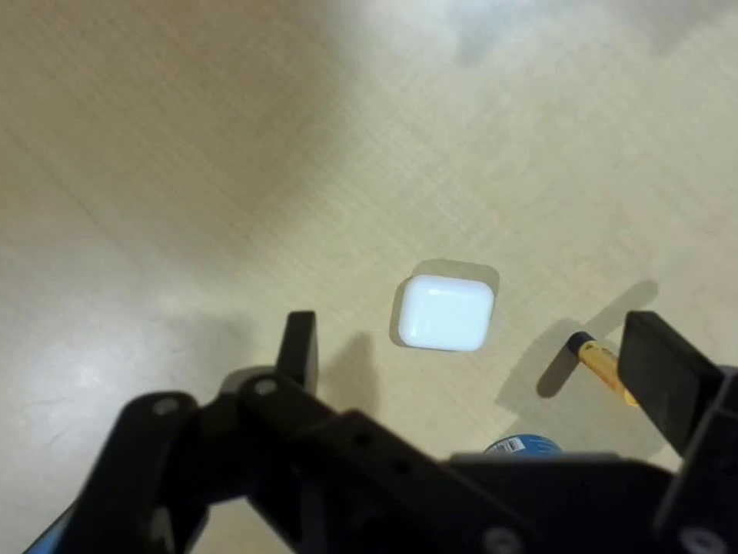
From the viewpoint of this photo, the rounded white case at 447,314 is 32 cm away.
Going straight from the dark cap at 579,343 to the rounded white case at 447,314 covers 9 cm.
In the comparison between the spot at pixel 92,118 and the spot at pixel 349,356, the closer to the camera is the spot at pixel 92,118.
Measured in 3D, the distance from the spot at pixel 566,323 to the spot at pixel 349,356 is 14 cm.
